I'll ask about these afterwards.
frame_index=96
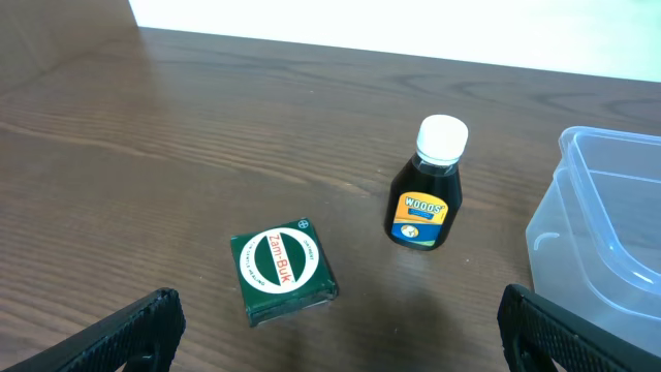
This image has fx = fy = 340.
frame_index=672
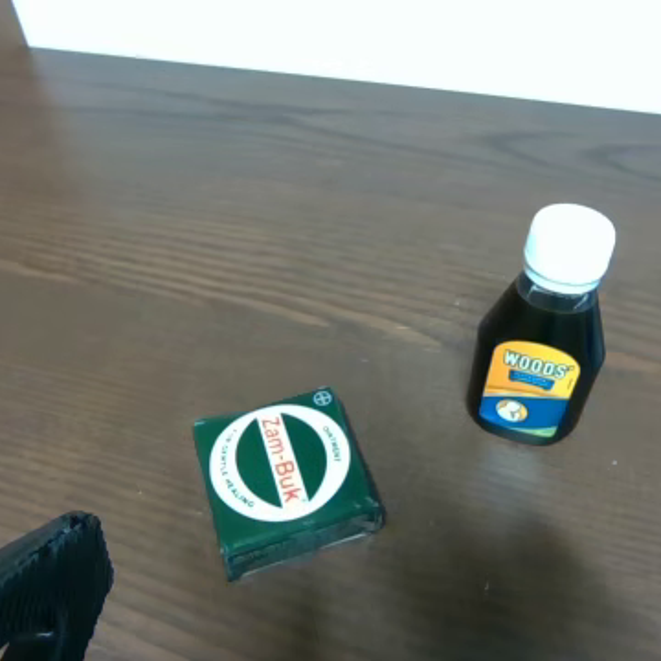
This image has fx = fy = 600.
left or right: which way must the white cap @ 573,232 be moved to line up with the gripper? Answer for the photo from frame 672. left
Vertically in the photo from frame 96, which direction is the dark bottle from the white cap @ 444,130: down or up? down
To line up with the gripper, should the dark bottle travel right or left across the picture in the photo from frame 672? left
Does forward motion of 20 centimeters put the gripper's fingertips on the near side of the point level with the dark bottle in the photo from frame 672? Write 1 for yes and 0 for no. 0
